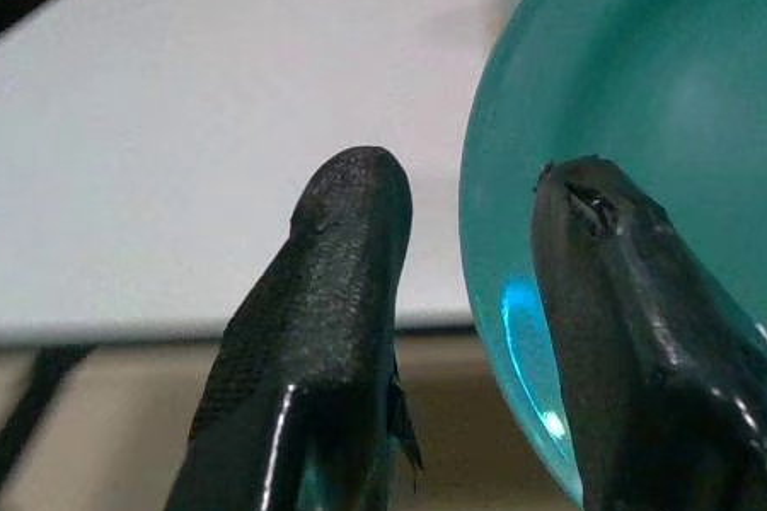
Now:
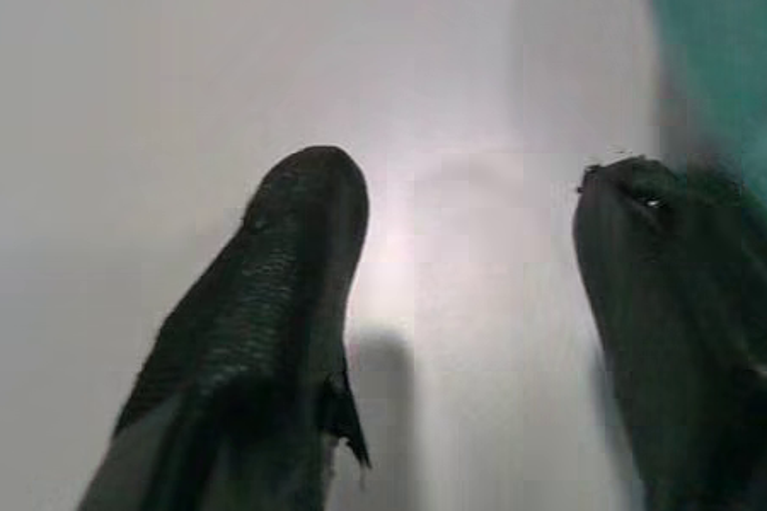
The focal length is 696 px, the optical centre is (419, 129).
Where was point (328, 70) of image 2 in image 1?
[401, 104]
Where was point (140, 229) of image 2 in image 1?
[326, 140]
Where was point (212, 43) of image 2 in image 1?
[357, 92]
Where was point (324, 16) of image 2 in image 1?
[403, 88]
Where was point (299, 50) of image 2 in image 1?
[391, 97]
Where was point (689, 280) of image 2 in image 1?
on the gripper
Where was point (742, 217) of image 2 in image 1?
on the gripper
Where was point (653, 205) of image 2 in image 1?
on the gripper
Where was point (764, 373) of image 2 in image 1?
on the gripper
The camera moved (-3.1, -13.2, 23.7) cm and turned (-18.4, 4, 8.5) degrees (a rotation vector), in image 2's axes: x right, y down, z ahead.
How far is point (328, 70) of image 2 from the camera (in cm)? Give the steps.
In image 1: (401, 104)
Lens distortion: small
Corrected for the turn = (401, 104) rotated by (18.4, -4, -8.5) degrees = (328, -123)
Parallax in y = -123 − 70 = -193 px
Pixels from centre = -123 − 129 = -252 px
Depth = (focal length × move down − pixels from centre × move ahead) ÷ parallax = (696 × (-13.2) − (-252) × 23.7) ÷ (-193) = (-9187.2 − (-5972.4)) ÷ (-193) = -3214.8 ÷ (-193) = 16.7 cm
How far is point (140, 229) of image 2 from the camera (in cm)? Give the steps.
In image 1: (326, 140)
Lens distortion: small
Corrected for the turn = (326, 140) rotated by (18.4, -4, -8.5) degrees = (256, -72)
Parallax in y = -72 − 229 = -301 px
Pixels from centre = -72 − 129 = -201 px
Depth = (focal length × move down − pixels from centre × move ahead) ÷ parallax = (696 × (-13.2) − (-201) × 23.7) ÷ (-301) = (-9187.2 − (-4763.7)) ÷ (-301) = -4423.5 ÷ (-301) = 14.7 cm
